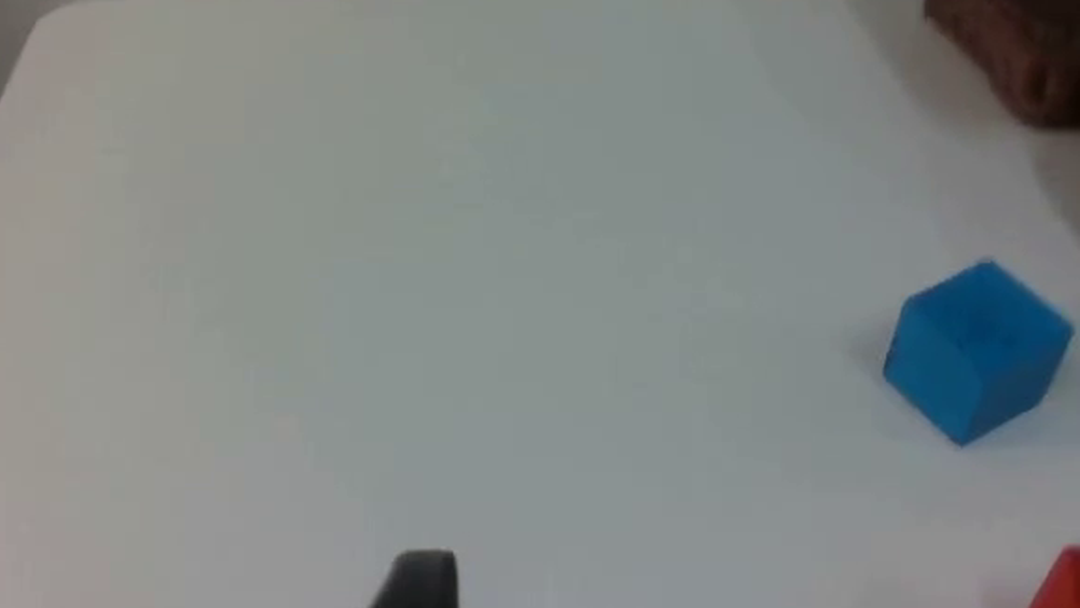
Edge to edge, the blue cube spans 0.072m.
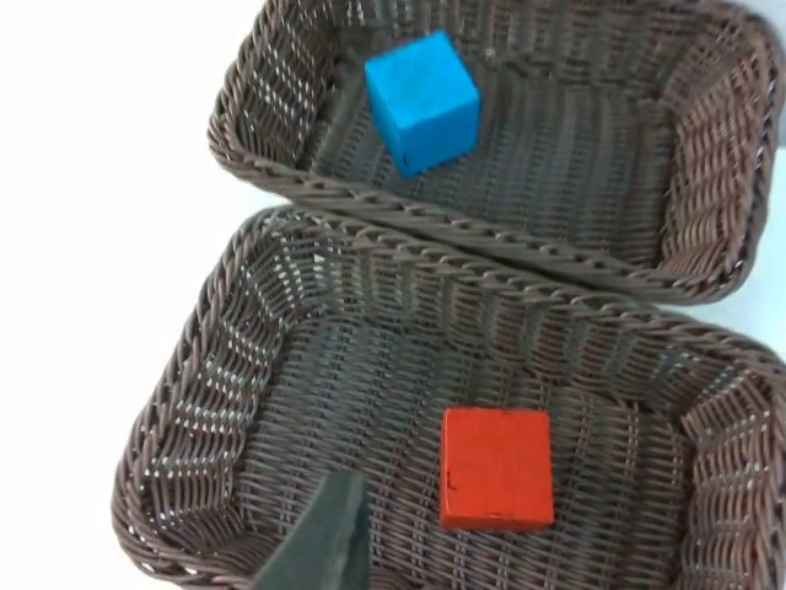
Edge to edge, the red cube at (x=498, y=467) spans 0.050m.
